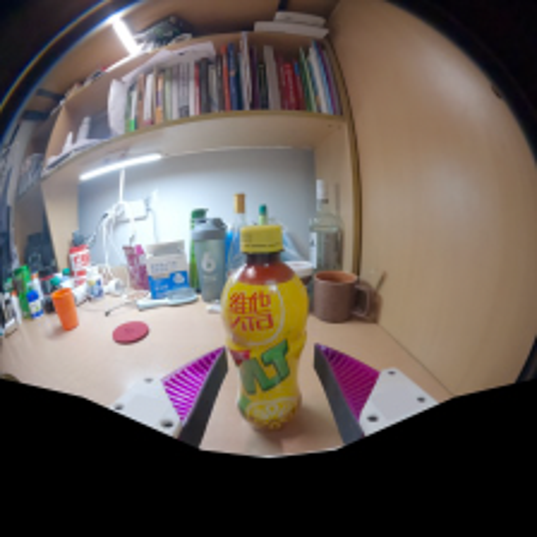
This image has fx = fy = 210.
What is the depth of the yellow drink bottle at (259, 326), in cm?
14.4
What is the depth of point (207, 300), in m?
0.54
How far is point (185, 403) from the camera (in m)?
0.07
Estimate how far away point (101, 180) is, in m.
0.65
